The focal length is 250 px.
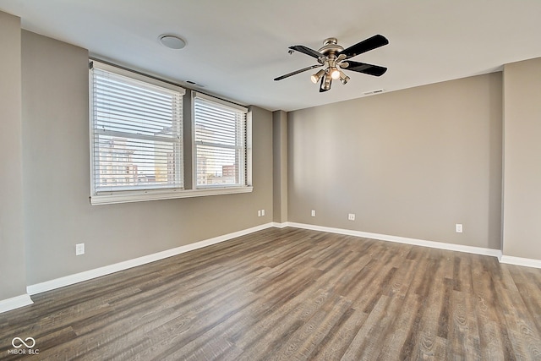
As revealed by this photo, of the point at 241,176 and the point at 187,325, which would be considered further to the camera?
the point at 241,176

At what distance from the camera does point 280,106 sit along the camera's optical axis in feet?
17.0

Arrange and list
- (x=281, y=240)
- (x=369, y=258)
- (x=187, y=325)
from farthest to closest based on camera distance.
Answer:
(x=281, y=240) > (x=369, y=258) > (x=187, y=325)

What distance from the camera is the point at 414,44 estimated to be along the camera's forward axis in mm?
2641

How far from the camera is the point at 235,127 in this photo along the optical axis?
15.7 feet

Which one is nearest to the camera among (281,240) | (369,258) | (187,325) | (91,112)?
(187,325)

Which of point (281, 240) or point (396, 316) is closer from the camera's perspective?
point (396, 316)

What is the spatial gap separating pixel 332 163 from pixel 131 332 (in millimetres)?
4176

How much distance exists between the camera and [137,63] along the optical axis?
122 inches

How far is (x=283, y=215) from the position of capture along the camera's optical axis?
5613 mm

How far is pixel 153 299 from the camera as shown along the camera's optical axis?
2.37 meters

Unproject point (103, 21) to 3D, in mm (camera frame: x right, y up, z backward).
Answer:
(-1512, 1440, -2238)

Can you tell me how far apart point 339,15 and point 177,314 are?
2.94 m

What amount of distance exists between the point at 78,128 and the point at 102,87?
0.59 meters

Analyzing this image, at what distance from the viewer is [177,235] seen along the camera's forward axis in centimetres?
371

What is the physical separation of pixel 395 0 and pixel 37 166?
3.59 m

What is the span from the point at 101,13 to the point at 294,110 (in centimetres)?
390

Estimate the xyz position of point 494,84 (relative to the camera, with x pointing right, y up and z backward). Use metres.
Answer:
(3.15, 1.36, -3.48)

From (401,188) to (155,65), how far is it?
13.8ft

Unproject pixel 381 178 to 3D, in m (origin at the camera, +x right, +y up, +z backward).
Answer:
(2.01, 0.03, -4.46)

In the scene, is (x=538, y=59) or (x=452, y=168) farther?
(x=452, y=168)

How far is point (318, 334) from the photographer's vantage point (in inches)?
72.9

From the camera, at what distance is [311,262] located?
3.34m
